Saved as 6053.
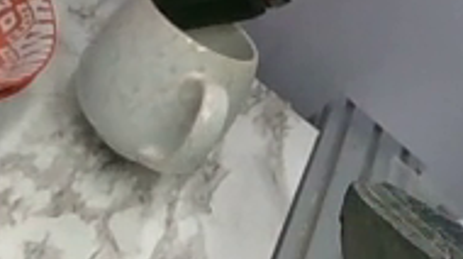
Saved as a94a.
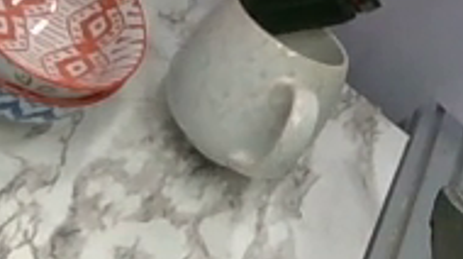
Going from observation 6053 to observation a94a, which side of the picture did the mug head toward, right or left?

right

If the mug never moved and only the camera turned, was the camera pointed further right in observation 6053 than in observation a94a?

yes

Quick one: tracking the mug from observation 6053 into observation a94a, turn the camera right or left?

right

